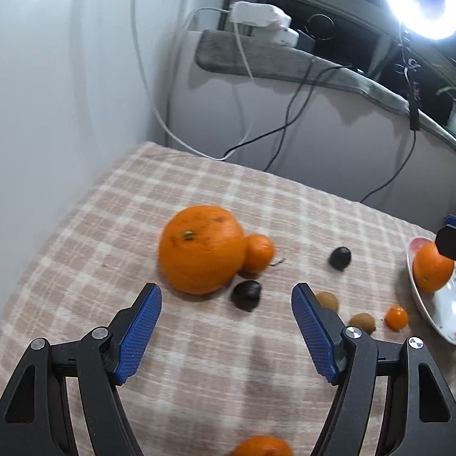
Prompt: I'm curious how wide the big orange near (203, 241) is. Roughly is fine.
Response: 70 mm.

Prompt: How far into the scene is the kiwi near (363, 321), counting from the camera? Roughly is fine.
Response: 167 mm.

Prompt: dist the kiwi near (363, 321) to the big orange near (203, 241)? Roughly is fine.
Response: 157 mm.

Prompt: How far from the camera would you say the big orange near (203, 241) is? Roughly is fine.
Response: 163 mm.

